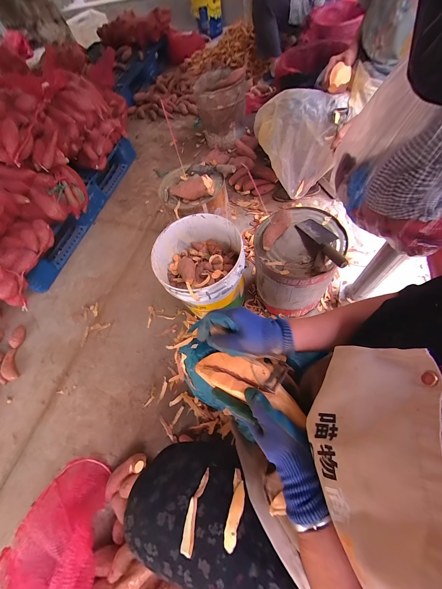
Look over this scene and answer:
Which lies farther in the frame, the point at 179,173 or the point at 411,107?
the point at 179,173

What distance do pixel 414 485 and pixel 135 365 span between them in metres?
0.892

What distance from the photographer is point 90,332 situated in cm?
97.8

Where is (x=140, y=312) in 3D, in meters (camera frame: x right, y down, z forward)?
(-0.365, 0.080, 0.979)

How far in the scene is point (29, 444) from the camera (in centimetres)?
82.2

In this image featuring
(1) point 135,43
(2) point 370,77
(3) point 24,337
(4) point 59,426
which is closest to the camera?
(2) point 370,77

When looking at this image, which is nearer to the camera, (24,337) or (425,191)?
(425,191)

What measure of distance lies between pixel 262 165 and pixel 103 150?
0.888 metres

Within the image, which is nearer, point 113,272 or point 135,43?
point 113,272

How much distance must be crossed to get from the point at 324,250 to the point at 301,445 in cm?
47.4

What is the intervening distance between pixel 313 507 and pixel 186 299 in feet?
1.690

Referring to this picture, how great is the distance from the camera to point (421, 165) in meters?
0.247

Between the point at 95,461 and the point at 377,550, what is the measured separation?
88.9cm

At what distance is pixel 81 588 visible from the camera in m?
0.506

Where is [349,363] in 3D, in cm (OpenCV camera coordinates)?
(15.0, 8.1, 25.1)

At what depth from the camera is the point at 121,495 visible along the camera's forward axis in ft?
2.118

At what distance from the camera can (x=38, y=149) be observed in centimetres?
96.3

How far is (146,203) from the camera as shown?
1248 millimetres

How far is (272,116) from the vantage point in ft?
2.506

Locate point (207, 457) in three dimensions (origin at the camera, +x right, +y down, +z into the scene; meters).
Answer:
(-0.026, 0.310, 0.408)

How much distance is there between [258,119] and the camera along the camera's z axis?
84.2cm

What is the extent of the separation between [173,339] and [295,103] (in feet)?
3.171

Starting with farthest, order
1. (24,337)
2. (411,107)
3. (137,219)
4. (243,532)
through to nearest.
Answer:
(137,219)
(24,337)
(243,532)
(411,107)
